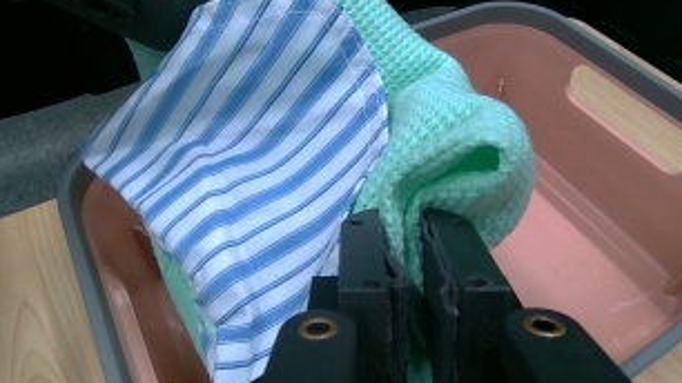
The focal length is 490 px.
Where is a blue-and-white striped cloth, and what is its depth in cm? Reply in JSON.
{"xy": [237, 150], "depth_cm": 13.8}
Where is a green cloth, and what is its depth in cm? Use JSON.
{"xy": [453, 165], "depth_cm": 9.9}
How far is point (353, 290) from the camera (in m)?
0.075
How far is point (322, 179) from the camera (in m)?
0.126
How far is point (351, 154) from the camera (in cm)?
12.4
